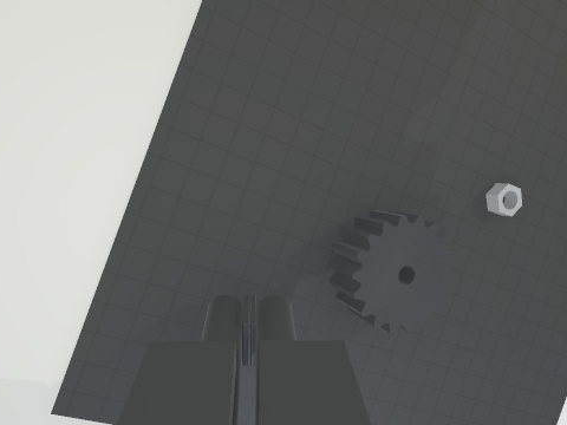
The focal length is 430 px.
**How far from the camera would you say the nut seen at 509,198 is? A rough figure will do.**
199 millimeters

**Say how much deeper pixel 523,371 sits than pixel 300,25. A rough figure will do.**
55 millimeters

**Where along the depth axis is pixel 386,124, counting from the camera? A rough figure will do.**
177 millimeters

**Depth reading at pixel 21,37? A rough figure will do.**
132 millimeters

